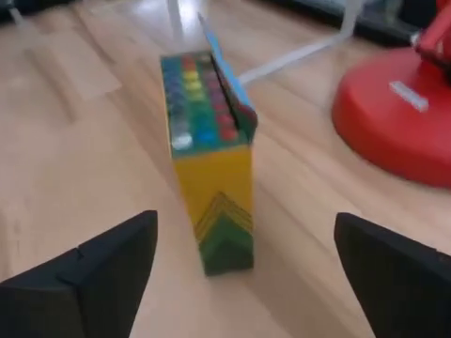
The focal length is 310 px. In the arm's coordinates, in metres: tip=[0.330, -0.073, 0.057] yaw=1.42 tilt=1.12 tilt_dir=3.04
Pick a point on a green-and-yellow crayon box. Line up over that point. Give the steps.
Green-and-yellow crayon box: pixel (210, 149)
Spot straight below the gripper: (256, 299)
Error right in the image ≈ -0.012 m
Error up in the image ≈ 0.013 m
Image right, in the arm's axes = (cos(yaw), sin(yaw)) = (cos(1.42), sin(1.42)) = (0.150, 0.989)
Image up, in the arm's axes = (-sin(yaw), cos(yaw)) = (-0.989, 0.150)
Move = error right * image right + error up * image up = -0.012 * (0.150, 0.989) + 0.013 * (-0.989, 0.150) = (-0.015, -0.010) m
Goal = tip + move = (0.330, -0.073) + (-0.015, -0.010) = (0.315, -0.083) m
Distance to move = sqrt((-0.015)^2 + (-0.010)^2) = 0.018 m
Already lined up (within 0.02 m)? 0.018 < 0.02, so yes
